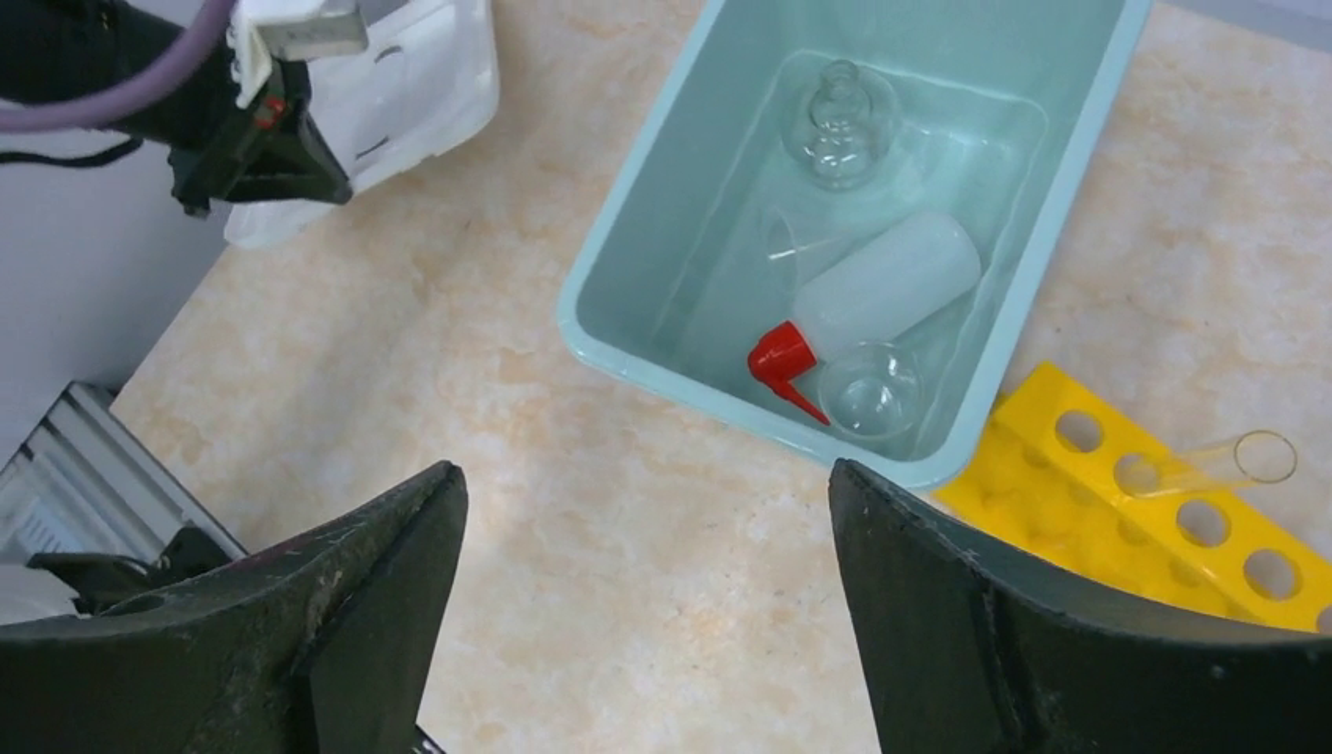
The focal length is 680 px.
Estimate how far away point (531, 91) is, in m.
0.577
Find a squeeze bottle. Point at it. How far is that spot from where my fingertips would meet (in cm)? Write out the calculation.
Where the fingertips would meet: pixel (648, 475), depth ~ 14.9 cm
Squeeze bottle: pixel (903, 275), depth ~ 40.9 cm
Ahead = object depth - fingertip depth = 40.9 - 14.9 = 26.0 cm
Right of the fingertips ~ 14.7 cm
Down from the fingertips ~ -8.4 cm
Distance = sqrt(ahead**2 + right**2 + down**2) = sqrt(26.0**2 + 14.7**2 + (-8.4)**2) = 31.0 cm
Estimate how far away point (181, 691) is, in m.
0.061
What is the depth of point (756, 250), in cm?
48.8
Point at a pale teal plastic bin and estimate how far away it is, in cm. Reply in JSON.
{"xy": [1001, 71], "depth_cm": 41.3}
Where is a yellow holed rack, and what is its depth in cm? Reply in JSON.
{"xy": [1191, 550], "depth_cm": 30.6}
